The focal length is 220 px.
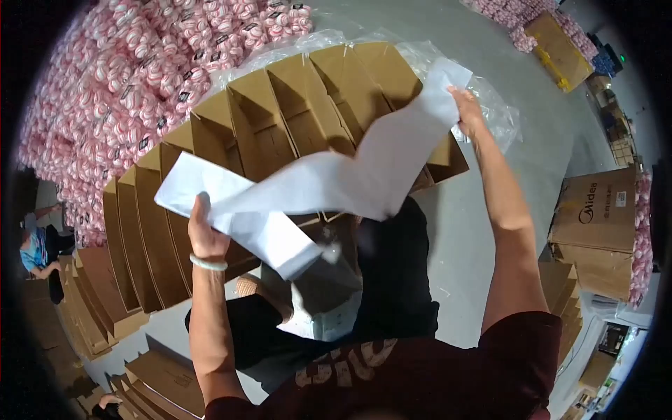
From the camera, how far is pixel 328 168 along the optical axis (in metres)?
0.32

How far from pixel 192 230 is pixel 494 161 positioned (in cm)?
52.8

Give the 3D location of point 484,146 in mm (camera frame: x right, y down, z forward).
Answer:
(272, -127, 324)

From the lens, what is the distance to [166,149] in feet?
1.71

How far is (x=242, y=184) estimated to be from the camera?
37.0cm

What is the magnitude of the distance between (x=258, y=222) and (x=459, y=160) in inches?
22.05

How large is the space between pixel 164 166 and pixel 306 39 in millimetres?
834

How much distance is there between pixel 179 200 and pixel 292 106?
0.61 meters

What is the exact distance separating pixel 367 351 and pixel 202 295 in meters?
0.27

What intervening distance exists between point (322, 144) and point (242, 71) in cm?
50.3

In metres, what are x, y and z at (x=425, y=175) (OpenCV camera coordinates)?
(0.222, -0.101, 0.520)

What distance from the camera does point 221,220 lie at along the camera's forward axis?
335 millimetres

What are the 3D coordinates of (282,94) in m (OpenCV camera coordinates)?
(-0.213, -0.442, 0.686)

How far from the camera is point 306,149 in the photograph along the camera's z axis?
79.3 cm

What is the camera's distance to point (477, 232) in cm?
80.2

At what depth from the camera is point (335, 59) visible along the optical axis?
0.64 m

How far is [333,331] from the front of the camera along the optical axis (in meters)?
0.59

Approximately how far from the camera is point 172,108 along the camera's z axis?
2.023 feet
